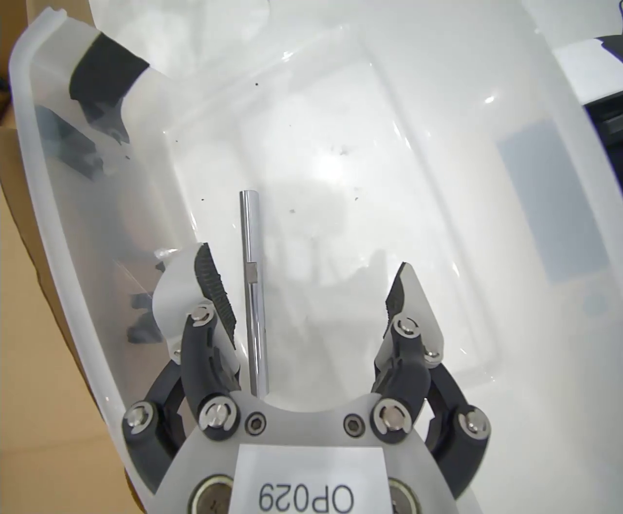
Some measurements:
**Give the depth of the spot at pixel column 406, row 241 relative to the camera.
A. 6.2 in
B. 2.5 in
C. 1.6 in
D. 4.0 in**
A

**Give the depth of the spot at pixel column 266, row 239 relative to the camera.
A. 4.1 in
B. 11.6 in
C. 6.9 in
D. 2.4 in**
C

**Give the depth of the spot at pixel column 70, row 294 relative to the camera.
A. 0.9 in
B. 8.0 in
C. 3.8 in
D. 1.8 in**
C

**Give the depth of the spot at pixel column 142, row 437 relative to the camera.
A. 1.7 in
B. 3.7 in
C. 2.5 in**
C

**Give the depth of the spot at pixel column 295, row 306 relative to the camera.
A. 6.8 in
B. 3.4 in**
A

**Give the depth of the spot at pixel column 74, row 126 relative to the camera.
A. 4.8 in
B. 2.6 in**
A

